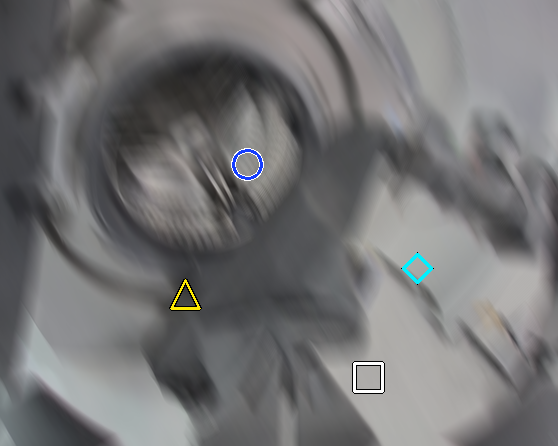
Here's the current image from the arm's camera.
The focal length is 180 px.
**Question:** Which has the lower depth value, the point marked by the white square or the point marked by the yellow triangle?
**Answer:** The point marked by the yellow triangle

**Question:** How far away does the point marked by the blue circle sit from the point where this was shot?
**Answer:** Roughly 53.3 centimetres

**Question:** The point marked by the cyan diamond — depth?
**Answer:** Roughly 184.8 centimetres

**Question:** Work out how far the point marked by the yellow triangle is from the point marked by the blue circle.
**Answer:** Roughly 39.5 centimetres

